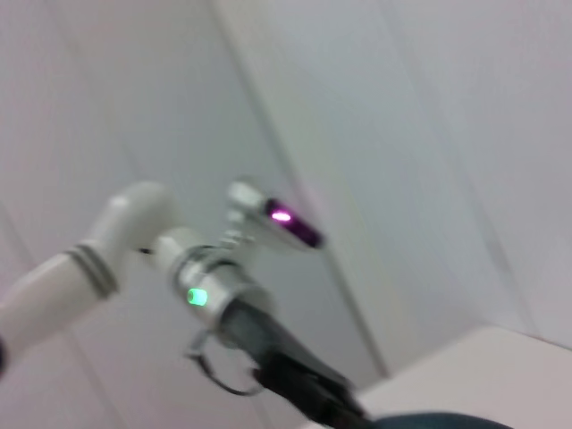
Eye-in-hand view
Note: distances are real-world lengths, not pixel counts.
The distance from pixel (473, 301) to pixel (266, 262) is 0.72 meters.
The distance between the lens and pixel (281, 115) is 1.35 meters.
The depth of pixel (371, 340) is 1.59 meters.
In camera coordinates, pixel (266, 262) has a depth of 1.51 meters.
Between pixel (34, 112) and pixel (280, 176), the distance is 0.64 meters.
